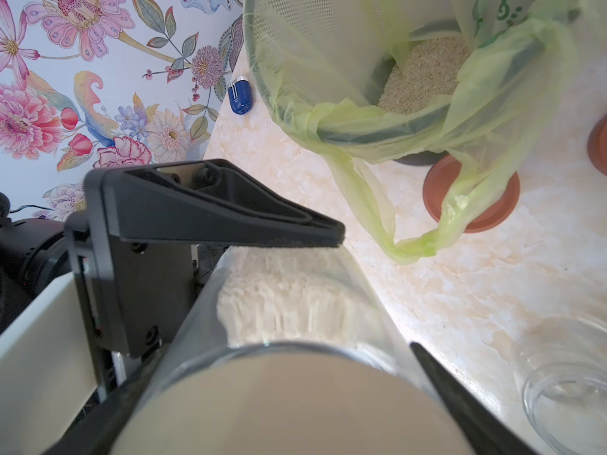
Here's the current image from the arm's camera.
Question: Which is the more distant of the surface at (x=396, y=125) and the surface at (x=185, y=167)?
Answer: the surface at (x=396, y=125)

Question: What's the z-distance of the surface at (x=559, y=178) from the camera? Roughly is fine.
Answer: 32 centimeters

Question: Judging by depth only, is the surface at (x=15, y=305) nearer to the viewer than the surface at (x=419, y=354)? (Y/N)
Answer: N

